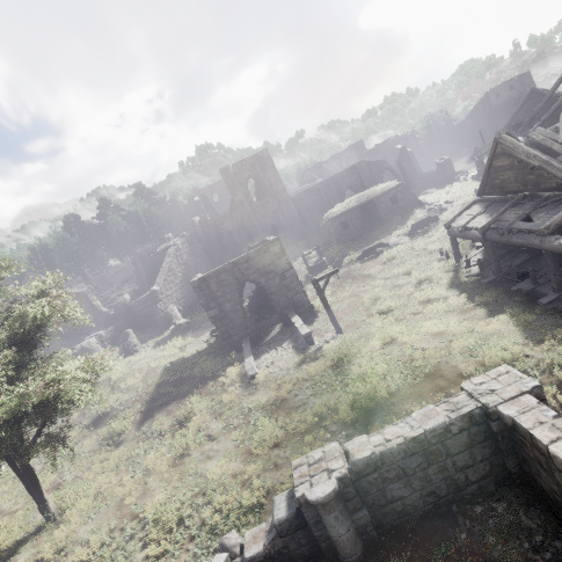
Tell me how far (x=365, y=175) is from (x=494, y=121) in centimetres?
4772

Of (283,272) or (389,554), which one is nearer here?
(389,554)

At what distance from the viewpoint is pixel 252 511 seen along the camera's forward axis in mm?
10706

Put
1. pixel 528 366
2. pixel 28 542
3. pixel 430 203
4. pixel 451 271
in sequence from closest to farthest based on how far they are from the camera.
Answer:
pixel 528 366 → pixel 28 542 → pixel 451 271 → pixel 430 203

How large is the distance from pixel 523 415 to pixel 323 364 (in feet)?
29.8

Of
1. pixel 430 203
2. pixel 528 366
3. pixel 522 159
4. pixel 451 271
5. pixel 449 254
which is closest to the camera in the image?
pixel 528 366

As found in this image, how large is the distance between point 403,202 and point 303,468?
31980mm

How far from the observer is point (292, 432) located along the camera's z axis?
13.2 meters

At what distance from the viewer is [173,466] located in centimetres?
1426

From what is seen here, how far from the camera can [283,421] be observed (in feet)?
46.1

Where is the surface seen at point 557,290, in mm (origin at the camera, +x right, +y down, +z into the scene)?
(11050, 379, 14188)

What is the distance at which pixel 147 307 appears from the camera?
118 feet

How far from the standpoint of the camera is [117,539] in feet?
38.3

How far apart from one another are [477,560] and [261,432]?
8.32 meters

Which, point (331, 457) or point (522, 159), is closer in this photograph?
point (331, 457)

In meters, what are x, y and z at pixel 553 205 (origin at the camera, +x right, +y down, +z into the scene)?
(11.48, -3.16, 15.05)

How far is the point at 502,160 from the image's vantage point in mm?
18061

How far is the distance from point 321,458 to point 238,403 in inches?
303

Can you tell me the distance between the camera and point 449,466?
27.5 feet

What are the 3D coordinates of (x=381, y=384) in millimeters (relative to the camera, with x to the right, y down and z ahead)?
(3598, 3678, 12952)

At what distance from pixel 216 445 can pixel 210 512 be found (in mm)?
3333

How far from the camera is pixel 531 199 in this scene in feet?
55.5

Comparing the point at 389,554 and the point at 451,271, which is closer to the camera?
the point at 389,554
